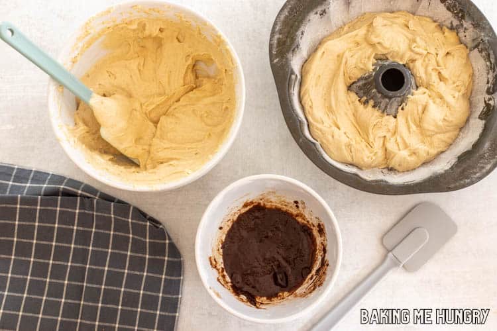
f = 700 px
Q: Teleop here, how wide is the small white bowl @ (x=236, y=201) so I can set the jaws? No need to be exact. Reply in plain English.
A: I'd estimate 15 cm.
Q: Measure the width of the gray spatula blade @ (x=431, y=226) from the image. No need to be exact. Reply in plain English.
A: Close to 5 cm.
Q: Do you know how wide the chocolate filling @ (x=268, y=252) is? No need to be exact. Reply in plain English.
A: About 10 cm, judging by the image.
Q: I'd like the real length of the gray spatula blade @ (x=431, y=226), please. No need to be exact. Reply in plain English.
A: 7 cm.
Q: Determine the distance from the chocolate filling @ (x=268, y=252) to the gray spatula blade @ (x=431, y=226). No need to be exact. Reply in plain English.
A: ~18 cm
